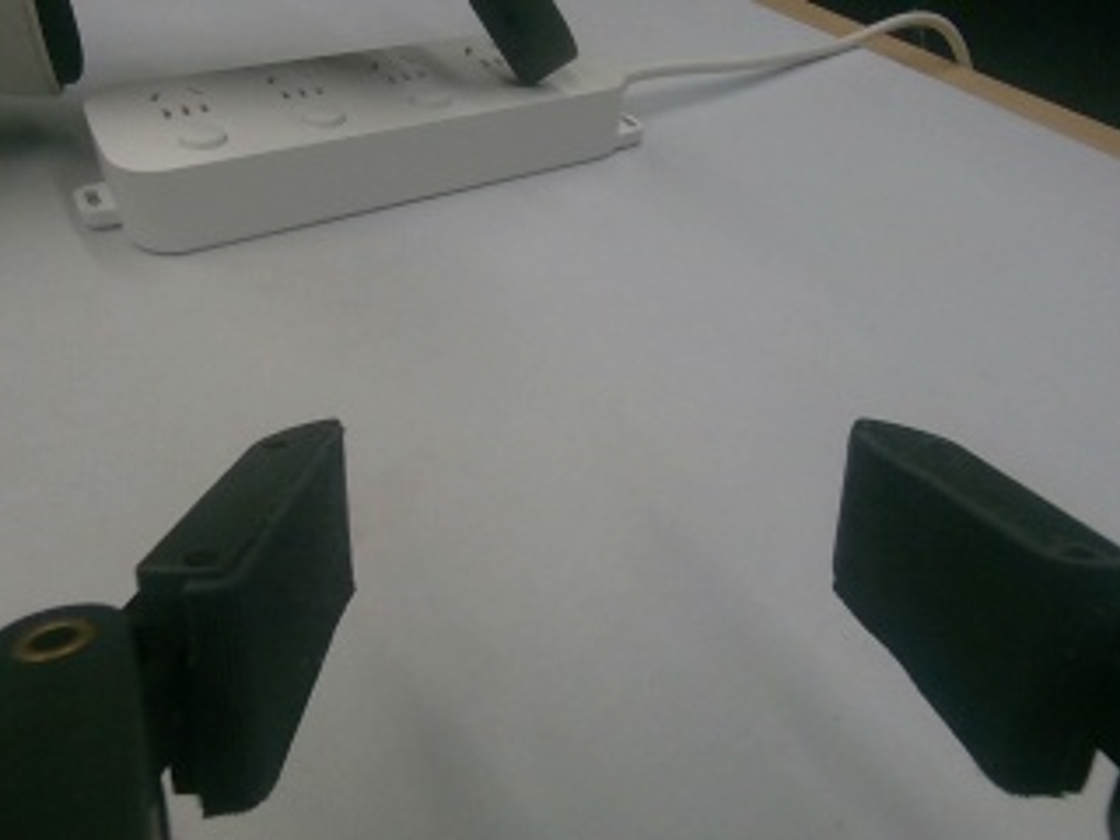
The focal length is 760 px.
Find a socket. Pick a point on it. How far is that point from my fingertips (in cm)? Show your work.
Where the fingertips would meet: at (570, 463), depth ~ 11.2 cm
Socket: at (250, 148), depth ~ 25.1 cm
Ahead = object depth - fingertip depth = 25.1 - 11.2 = 13.9 cm
Right of the fingertips ~ -9.5 cm
Down from the fingertips ~ -9.6 cm
Straight-line distance = sqrt(ahead**2 + right**2 + down**2) = sqrt(13.9**2 + (-9.5)**2 + (-9.6)**2) = 19.4 cm
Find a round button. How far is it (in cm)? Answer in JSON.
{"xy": [204, 134], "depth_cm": 25.4}
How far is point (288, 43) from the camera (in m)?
0.384
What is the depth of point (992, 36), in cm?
144.6
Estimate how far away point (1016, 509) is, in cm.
8.0
